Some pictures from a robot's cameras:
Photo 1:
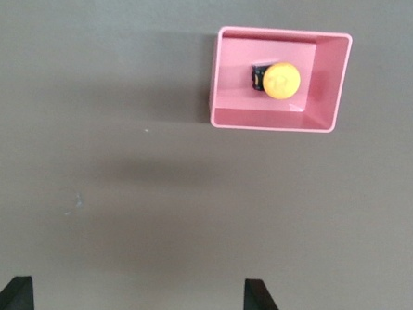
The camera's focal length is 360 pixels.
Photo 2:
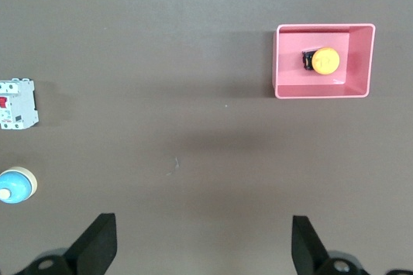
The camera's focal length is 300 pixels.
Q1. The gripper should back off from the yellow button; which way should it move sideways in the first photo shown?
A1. left

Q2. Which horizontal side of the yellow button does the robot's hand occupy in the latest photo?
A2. left

